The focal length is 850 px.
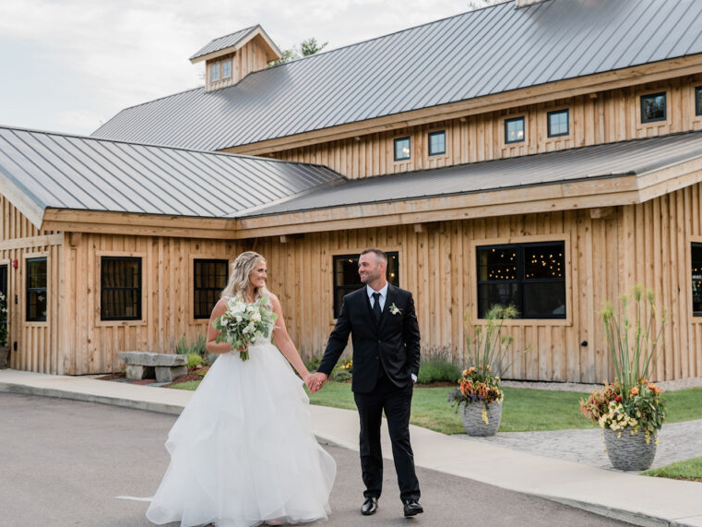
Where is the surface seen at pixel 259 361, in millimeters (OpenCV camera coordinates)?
(-693, 742, 6496)

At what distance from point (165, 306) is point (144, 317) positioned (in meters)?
0.53

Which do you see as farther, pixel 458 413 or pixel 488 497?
pixel 458 413

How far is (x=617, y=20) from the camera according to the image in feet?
61.5

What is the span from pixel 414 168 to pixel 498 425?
11.9m

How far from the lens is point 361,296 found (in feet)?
21.1

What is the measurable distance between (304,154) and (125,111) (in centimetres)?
1417

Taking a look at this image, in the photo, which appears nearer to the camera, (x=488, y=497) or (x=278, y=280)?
(x=488, y=497)

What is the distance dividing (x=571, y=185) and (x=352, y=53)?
1554 cm

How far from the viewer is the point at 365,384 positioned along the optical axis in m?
6.24

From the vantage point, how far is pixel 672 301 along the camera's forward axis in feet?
45.8

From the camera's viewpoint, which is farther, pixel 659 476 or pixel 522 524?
pixel 659 476

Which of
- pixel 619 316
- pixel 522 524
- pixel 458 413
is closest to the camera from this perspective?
pixel 522 524

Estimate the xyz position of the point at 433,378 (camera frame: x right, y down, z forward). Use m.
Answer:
(1.43, 2.01, 14.82)

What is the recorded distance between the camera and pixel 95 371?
16.9 metres

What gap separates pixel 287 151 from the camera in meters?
24.6

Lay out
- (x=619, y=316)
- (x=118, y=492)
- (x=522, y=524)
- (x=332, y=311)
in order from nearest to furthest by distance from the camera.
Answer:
1. (x=522, y=524)
2. (x=118, y=492)
3. (x=619, y=316)
4. (x=332, y=311)

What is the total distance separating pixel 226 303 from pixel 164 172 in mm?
14233

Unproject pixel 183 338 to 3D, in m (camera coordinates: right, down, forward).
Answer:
(-3.46, 1.54, 17.67)

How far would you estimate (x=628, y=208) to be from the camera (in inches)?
527

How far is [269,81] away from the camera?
29.5 metres

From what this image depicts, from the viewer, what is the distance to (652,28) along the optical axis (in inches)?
688

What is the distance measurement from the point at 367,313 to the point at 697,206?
1034 cm
